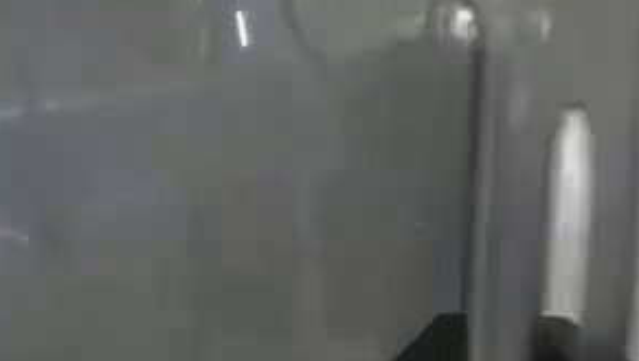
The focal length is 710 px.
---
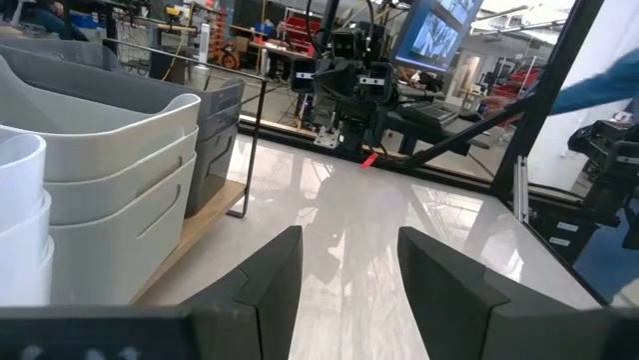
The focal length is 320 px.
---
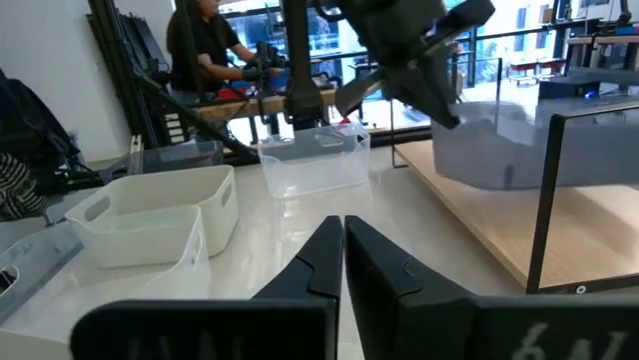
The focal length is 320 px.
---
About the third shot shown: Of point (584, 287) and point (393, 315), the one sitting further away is point (584, 287).
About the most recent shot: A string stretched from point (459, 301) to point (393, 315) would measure 0.023 m.
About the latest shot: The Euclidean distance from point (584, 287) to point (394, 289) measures 0.278 m.
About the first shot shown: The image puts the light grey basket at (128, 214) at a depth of 0.137 m.
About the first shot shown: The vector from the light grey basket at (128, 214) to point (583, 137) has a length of 0.085 m.
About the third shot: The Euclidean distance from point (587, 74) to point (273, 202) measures 4.163 m.
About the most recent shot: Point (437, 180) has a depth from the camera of 0.472 m.
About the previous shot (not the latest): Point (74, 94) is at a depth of 0.284 m.
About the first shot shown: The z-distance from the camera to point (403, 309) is 0.135 m.
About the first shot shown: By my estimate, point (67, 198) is 0.138 m from the camera.
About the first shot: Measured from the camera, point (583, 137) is 0.128 m away.
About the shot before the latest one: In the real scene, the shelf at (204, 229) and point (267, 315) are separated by 0.276 m, point to point.
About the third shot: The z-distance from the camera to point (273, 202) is 0.575 m.
